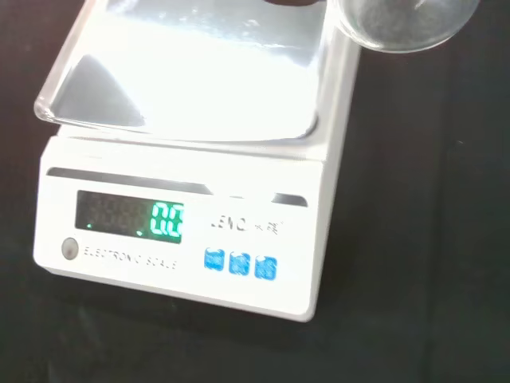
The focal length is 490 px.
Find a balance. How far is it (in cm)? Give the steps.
Location: (190, 163)
Endpoints: (37, 113), (337, 165)
Size in pixels = sqrt((337 - 37)^2 + (165 - 113)^2) = 304 px
Actual size: about 19.4 cm
Distance = focal length * actual size / size in pixels = 490 * 19.4 / 304 = 31.3 cm
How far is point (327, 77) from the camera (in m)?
0.30
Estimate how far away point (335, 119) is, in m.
0.30
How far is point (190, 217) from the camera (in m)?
0.30
